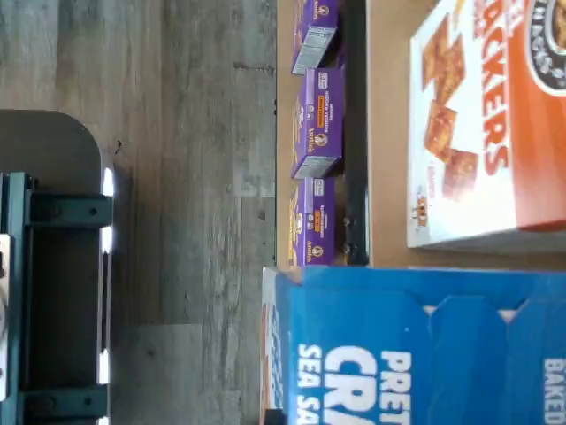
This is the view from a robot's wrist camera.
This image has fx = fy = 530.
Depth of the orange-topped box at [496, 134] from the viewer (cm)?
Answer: Its depth is about 22.7 centimetres.
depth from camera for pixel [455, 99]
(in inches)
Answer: 10.6 inches.
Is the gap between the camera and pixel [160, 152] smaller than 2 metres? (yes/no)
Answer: Yes.
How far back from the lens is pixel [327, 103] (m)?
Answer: It's about 0.812 metres away.
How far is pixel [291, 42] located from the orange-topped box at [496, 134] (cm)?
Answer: ~86.2 centimetres
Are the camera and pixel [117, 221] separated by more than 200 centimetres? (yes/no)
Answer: No.
